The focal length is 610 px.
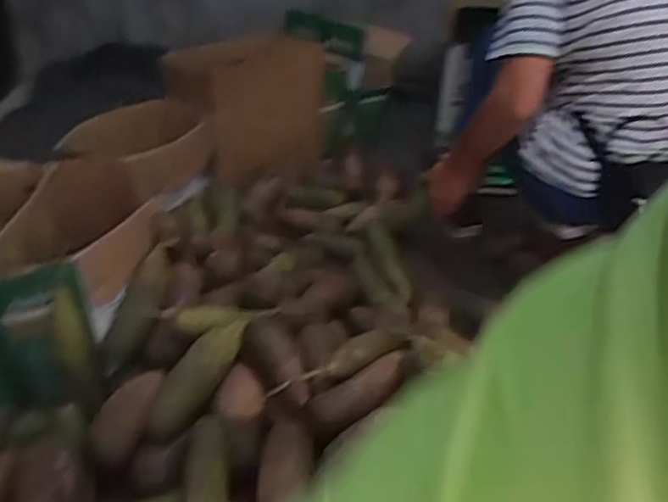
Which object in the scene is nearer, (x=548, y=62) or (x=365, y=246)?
(x=548, y=62)

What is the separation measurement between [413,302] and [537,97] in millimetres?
434

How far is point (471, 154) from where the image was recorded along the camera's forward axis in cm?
115.3

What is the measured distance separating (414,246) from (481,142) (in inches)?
14.28

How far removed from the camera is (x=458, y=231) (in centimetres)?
138.5

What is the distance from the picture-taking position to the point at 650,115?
3.278 ft

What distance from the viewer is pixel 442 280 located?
1443 mm

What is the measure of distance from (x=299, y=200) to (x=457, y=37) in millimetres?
549

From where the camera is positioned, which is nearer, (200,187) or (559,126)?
(559,126)

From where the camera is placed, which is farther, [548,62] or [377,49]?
[377,49]

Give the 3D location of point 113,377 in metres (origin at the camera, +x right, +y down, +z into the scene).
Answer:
(-0.336, 0.193, 0.931)

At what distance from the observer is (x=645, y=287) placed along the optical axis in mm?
141

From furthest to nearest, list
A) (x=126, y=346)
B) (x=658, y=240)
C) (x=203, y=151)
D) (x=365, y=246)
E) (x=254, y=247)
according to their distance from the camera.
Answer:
(x=203, y=151)
(x=365, y=246)
(x=254, y=247)
(x=126, y=346)
(x=658, y=240)

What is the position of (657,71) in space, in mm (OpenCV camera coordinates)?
(505, -280, 958)

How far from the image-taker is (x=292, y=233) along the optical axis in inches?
58.43

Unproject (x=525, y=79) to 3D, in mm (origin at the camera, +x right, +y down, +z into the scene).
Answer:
(317, -284, 1015)

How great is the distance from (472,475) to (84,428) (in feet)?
2.663

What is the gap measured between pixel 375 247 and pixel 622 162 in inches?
21.80

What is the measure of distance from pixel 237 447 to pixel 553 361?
2.424 ft

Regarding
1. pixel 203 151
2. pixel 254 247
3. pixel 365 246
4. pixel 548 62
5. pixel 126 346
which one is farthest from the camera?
pixel 203 151

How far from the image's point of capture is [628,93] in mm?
974

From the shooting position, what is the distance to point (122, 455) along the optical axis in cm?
83.9

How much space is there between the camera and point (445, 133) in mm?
1658
